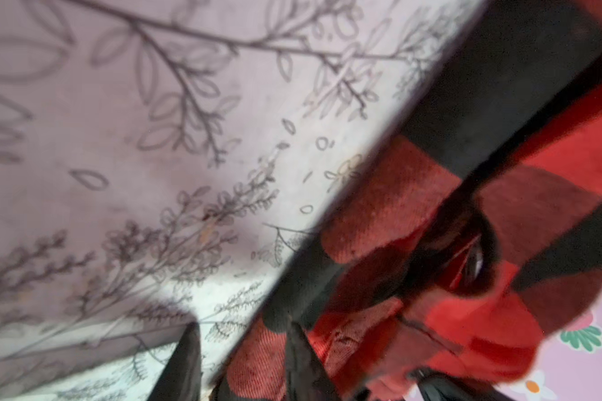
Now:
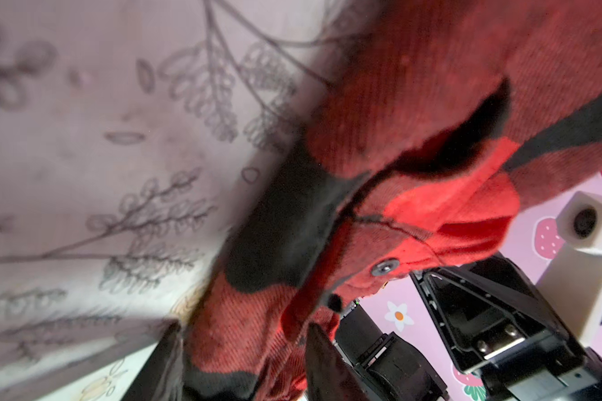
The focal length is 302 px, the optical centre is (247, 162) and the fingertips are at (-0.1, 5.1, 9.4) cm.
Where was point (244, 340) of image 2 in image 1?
[270, 371]
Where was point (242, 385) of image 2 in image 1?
out of view
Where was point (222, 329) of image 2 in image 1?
[258, 360]
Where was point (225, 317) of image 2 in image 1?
[260, 351]
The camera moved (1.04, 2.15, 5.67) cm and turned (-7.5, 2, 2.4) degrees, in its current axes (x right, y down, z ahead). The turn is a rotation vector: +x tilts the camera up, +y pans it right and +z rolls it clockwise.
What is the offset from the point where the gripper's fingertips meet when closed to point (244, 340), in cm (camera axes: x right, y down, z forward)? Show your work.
In image 1: (270, 371)
Lens distortion: small
Corrected for the turn = (270, 371) rotated by (7.5, -2, -2.4) degrees = (265, 316)
Shift in y = 316 - 340 = -24 px
Pixels from centre = 316 - 162 = 154 px
Depth = (focal length * move down - pixels from centre * move ahead) / shift = (302 * 2.15 - 154 * 5.67) / (-24) = (649.3 - 873.18) / (-24) = -223.88 / (-24) = 9.3 cm
Right of the camera ≈ -0.1 cm
Down from the camera ≈ 5.1 cm
From the fingertips = (right, down, depth) - fingertips = (-0.1, 5.1, 9.3) - (-0.1, 5.1, 9.4) = (0.0, 0.0, -0.1) cm
Between the fingers? yes
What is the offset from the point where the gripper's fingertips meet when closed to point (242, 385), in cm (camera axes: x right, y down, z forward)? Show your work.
In image 1: out of view, so can't triangulate
Estimated depth ≈ 9.7 cm
Right of the camera ≈ -0.1 cm
Down from the camera ≈ 6.7 cm
From the fingertips = (right, down, depth) - fingertips = (-0.1, 6.7, 9.7) - (-0.1, 5.1, 9.4) = (0.0, 1.6, 0.3) cm
Between the fingers? maybe
